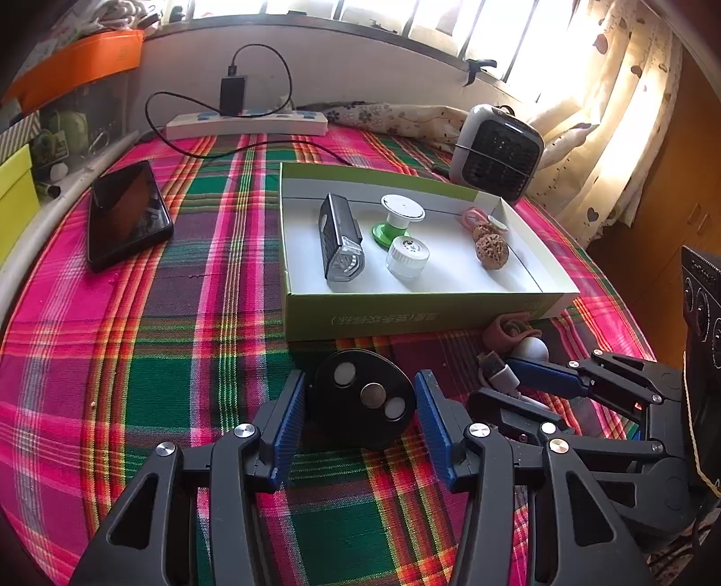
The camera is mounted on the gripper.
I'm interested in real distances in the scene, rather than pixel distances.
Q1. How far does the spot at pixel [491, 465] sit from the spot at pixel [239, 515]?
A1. approximately 65 millimetres

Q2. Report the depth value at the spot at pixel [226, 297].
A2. approximately 148 millimetres

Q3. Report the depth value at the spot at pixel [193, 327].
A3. approximately 130 millimetres

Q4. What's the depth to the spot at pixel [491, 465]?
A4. approximately 60 millimetres

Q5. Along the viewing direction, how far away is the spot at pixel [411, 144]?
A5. approximately 457 millimetres

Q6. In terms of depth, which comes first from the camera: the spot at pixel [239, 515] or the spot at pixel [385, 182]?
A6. the spot at pixel [239, 515]

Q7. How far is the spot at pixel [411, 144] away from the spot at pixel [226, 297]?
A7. approximately 465 millimetres

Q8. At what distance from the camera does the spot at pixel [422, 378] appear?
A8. approximately 111 millimetres

